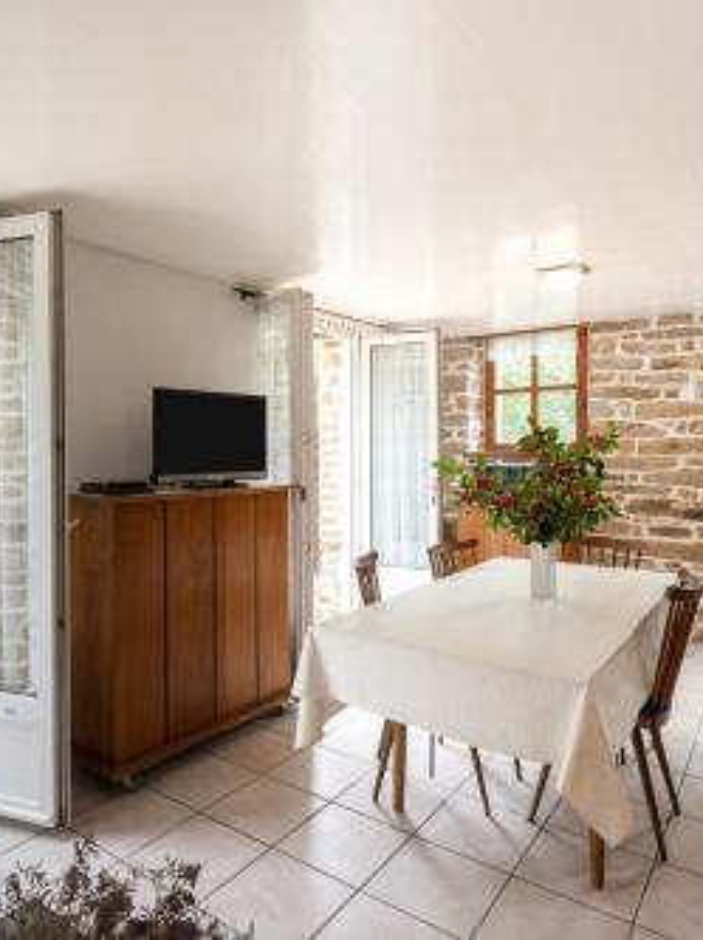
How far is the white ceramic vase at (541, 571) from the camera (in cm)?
279.5
